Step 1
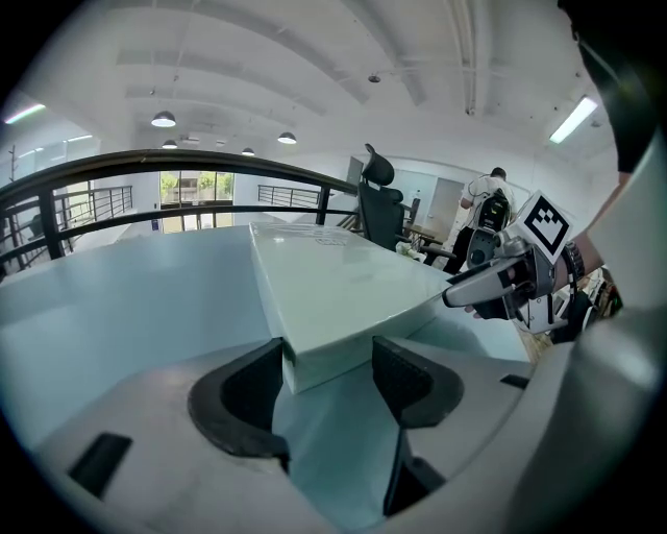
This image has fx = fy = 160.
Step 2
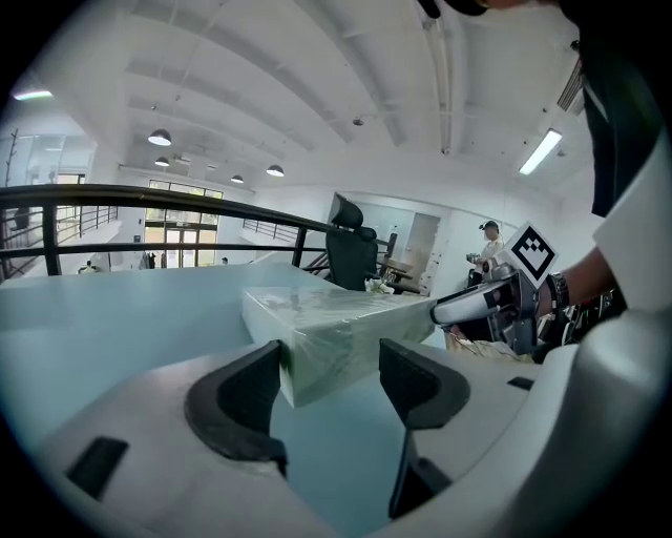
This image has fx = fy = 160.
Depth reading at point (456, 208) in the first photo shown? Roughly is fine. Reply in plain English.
It's roughly 4.0 m from the lens.
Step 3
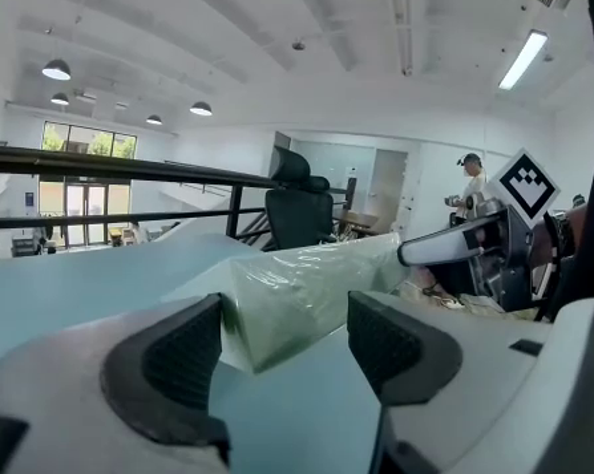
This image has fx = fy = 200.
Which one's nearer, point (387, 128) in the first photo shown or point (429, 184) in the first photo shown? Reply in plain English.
Going with point (387, 128) in the first photo shown.
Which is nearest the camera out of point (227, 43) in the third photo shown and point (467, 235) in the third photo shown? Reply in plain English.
The nearer one is point (467, 235) in the third photo shown.
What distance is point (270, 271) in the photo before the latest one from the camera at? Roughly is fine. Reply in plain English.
Roughly 0.7 m from the viewpoint.
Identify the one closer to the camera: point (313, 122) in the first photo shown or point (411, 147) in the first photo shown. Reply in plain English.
Point (411, 147) in the first photo shown is closest.
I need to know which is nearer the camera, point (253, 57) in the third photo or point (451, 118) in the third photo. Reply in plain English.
Point (451, 118) in the third photo is closer to the camera.
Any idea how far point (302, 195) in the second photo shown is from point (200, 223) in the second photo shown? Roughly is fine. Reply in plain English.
Roughly 5.0 m.
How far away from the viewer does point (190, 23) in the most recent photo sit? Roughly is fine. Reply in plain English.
Its depth is about 2.1 m.
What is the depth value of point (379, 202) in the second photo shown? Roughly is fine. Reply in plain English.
Roughly 5.6 m.
